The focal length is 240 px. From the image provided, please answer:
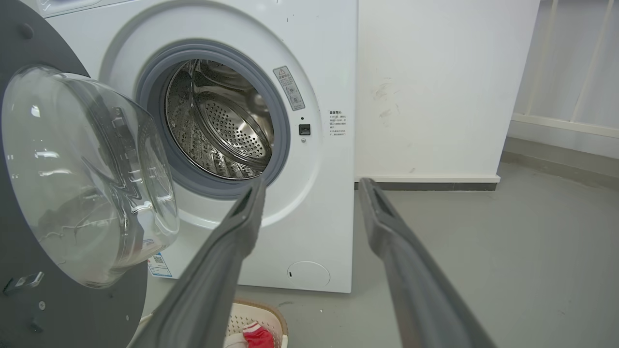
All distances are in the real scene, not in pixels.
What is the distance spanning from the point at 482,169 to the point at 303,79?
995mm

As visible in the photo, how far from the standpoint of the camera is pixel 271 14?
375 mm

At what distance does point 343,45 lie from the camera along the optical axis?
1.245 feet

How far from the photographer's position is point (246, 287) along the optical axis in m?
0.700

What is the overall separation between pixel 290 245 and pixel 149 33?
0.527 m

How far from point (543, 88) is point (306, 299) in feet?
5.236

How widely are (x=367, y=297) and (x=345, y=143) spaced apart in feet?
1.518

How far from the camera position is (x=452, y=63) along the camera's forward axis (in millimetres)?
868

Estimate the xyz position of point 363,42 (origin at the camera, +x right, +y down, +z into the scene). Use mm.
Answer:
(210, -478, 874)

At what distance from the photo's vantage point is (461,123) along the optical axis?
95.9 cm

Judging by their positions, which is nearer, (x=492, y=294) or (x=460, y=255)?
(x=492, y=294)

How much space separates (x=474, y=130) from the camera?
964 millimetres

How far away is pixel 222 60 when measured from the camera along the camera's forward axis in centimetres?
42.9

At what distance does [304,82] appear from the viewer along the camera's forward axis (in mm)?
426

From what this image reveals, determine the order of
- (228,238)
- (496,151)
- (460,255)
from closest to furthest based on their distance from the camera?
(228,238)
(460,255)
(496,151)

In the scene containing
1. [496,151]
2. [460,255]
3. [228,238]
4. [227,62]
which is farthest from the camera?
[496,151]

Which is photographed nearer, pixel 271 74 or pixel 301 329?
pixel 271 74

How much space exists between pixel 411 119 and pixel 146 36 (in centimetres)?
91.3

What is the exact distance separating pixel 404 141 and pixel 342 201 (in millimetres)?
648

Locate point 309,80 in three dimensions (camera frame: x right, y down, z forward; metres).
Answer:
(0.005, -0.157, 0.411)

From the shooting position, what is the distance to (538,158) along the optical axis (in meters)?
1.200

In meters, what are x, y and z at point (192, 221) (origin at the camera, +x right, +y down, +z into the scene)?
(-0.289, 0.125, 0.603)
